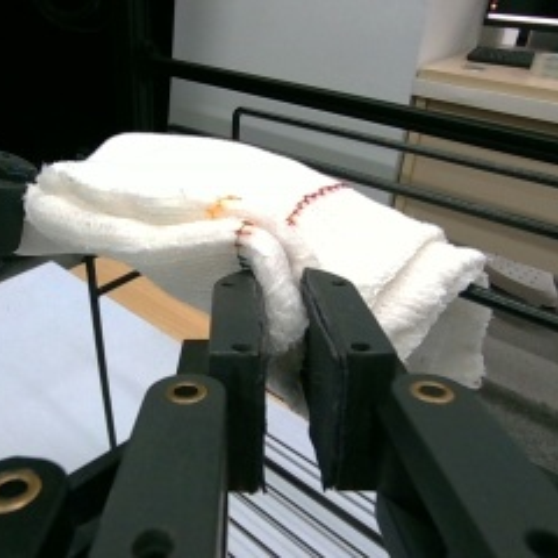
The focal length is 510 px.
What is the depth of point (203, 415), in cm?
6.3
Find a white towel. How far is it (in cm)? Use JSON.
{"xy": [191, 205], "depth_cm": 12.2}
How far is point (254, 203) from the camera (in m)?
0.114
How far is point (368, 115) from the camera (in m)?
1.024
